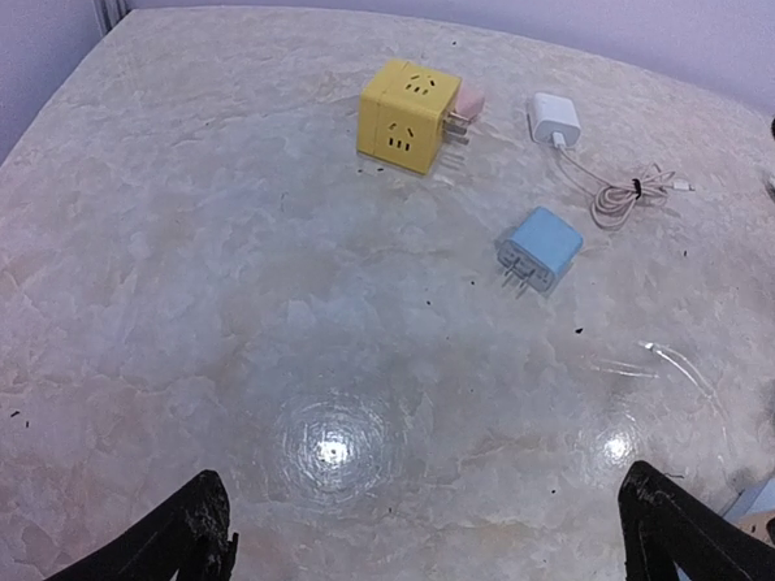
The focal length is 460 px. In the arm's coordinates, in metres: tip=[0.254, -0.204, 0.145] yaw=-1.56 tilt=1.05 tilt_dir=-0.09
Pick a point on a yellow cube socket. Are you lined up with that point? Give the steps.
Yellow cube socket: at (406, 103)
Going straight down, the gripper lands at: (374, 520)
Error right in the image ~ 0.008 m
Error up in the image ~ 0.249 m
Image right, in the arm's axes = (cos(yaw), sin(yaw)) = (cos(-1.56), sin(-1.56)) = (0.011, -1.000)
Image up, in the arm's axes = (-sin(yaw), cos(yaw)) = (1.000, 0.011)
Move = error right * image right + error up * image up = 0.008 * (0.011, -1.000) + 0.249 * (1.000, 0.011) = (0.249, -0.005) m
Target = tip + move = (0.254, -0.204) + (0.249, -0.005) = (0.503, -0.209) m
Distance to move = sqrt(0.249**2 + (-0.005)**2) = 0.249 m
Lined up (within 0.02 m)? 0.249 >= 0.02, so no
